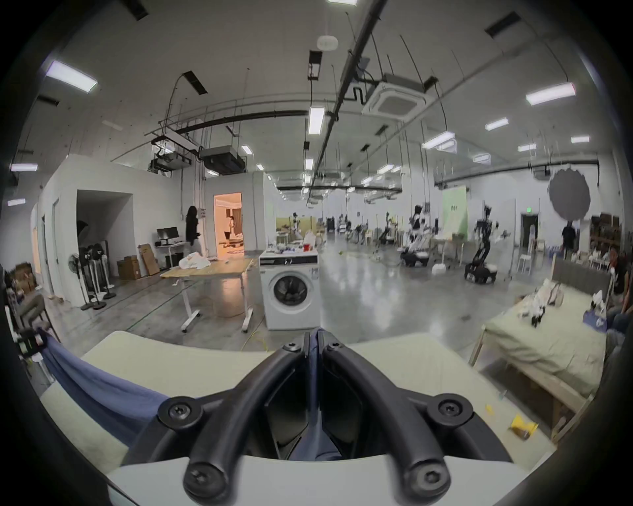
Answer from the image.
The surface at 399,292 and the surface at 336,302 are 1.1 metres apart.
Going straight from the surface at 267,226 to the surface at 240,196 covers 1.6 metres.
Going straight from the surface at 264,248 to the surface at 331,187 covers 3.9 metres.
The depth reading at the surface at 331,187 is 7.8 metres.
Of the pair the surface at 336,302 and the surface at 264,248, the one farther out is the surface at 264,248.
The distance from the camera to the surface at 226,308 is 2.4 metres.
